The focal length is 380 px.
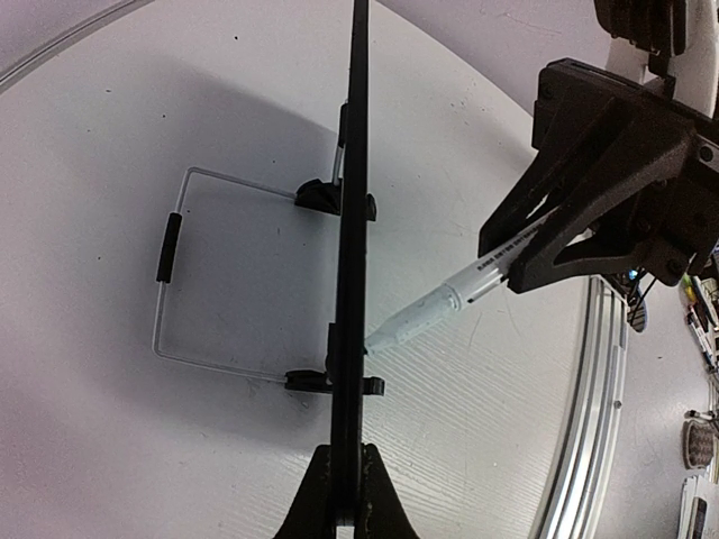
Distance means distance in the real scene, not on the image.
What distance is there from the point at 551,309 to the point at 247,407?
14.02 inches

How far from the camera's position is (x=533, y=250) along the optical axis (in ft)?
0.337

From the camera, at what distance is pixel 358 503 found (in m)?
0.066

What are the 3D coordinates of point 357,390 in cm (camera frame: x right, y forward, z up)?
(0.1, 7.1, -2.5)

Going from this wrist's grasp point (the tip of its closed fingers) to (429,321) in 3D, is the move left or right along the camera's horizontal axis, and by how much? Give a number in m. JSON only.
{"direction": "right", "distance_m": 0.022}

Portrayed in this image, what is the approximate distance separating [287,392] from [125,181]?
0.215 meters

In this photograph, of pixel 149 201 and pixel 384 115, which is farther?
pixel 384 115

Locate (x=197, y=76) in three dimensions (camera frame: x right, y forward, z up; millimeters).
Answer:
(-160, 345, 194)

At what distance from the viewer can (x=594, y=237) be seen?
128mm

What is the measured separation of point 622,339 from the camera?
0.438 metres

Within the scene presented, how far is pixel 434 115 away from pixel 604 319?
1.188ft

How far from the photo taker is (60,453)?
0.183 metres

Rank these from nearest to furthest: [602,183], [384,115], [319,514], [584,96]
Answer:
1. [319,514]
2. [602,183]
3. [584,96]
4. [384,115]

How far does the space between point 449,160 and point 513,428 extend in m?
0.312

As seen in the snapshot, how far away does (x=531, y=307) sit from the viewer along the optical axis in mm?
401

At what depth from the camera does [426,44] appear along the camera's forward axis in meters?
0.551

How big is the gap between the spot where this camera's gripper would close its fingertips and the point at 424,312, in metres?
0.044

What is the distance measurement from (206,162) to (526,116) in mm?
541

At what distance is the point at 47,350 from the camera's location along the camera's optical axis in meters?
0.205

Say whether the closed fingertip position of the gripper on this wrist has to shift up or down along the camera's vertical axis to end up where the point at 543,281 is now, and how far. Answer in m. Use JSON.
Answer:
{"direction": "up", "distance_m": 0.046}

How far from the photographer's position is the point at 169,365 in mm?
240

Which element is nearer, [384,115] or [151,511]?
[151,511]

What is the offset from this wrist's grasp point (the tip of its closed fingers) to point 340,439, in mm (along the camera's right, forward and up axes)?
(-2, -25, 18)

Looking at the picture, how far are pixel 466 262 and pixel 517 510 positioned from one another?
26.1cm

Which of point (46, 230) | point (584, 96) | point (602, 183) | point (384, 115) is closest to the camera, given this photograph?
point (602, 183)

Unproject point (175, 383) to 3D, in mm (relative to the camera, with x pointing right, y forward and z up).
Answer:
(-120, 237, -83)

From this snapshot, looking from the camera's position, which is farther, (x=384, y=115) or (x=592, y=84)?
(x=384, y=115)
